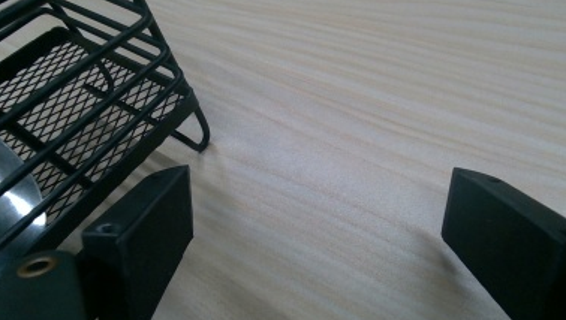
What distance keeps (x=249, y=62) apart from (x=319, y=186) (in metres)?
0.08

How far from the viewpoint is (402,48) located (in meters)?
0.16

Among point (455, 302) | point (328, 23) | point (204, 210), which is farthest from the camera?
point (328, 23)

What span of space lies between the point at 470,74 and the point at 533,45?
1.45 inches

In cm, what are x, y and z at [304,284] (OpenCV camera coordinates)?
(0.7, 4.1, 10.5)

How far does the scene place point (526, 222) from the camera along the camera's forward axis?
0.207 feet

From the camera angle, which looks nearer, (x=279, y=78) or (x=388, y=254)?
(x=388, y=254)

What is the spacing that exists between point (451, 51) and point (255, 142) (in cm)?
10.5

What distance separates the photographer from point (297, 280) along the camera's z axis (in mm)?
106

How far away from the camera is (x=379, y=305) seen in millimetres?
100

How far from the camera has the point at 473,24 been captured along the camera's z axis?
6.46 inches

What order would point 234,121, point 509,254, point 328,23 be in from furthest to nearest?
point 328,23, point 234,121, point 509,254

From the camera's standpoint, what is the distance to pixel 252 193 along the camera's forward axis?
12.5 cm

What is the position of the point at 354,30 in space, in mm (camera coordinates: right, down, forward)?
(38, -68, 171)

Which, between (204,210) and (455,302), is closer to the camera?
(455,302)

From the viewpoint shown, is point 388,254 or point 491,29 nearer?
point 388,254

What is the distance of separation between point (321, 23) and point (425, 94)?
0.07m

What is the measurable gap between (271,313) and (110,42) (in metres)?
0.09

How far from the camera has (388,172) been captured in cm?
12.4

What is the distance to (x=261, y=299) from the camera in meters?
0.10

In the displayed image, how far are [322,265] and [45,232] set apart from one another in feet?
0.26

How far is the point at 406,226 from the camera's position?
112 mm

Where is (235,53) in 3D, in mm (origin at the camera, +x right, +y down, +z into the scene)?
(-25, -56, 170)
